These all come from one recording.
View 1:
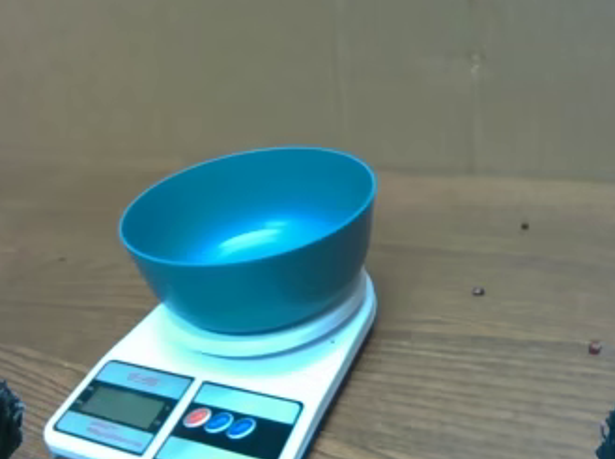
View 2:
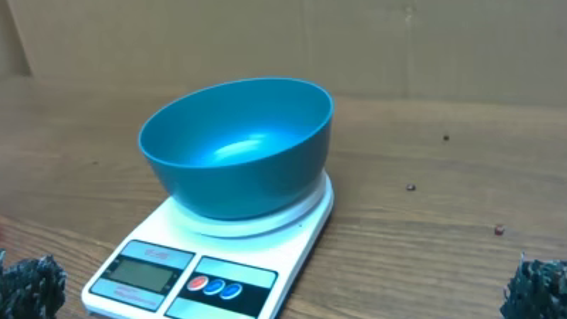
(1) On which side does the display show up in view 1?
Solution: left
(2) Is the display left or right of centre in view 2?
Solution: left
